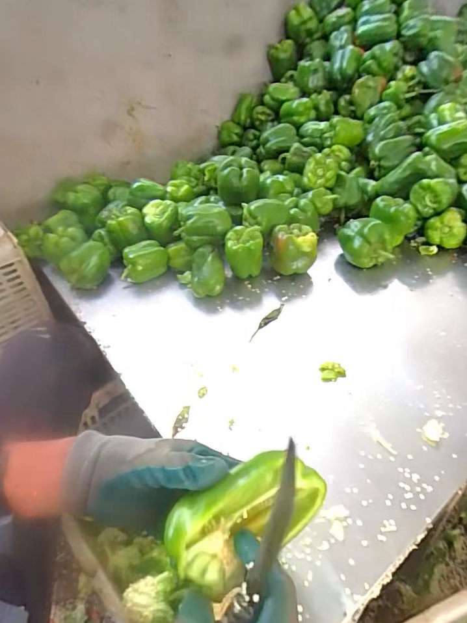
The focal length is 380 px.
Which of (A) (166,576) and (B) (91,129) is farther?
(B) (91,129)

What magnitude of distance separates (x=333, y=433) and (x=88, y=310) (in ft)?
1.681

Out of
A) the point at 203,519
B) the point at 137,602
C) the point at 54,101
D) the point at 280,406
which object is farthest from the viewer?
the point at 54,101

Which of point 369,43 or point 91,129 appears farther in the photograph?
point 369,43

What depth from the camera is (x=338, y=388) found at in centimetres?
56.5

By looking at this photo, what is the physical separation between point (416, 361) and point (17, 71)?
111.6 cm

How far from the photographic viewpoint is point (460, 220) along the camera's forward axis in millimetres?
806

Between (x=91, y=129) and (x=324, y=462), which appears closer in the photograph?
(x=324, y=462)

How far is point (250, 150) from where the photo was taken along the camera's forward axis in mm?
1164

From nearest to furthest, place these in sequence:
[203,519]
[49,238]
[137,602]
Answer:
1. [203,519]
2. [137,602]
3. [49,238]

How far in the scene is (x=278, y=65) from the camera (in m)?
1.268

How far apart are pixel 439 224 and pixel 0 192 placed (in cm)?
109.9

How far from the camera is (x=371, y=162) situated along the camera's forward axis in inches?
40.77

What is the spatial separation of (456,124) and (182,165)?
712 millimetres

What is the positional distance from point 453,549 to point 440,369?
0.400m

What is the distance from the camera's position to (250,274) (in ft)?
2.627

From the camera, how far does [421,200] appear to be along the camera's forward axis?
83.5cm

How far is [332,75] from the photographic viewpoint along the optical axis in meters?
1.255

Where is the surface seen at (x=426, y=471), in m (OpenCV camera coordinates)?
(0.230, 0.191, 0.455)

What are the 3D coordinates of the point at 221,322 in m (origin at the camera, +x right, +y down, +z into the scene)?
(-0.023, 0.021, 0.714)

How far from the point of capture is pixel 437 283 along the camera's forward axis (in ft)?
2.484

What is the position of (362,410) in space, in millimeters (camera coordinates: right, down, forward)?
(180, 139, 532)

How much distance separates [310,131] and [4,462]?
3.548 feet
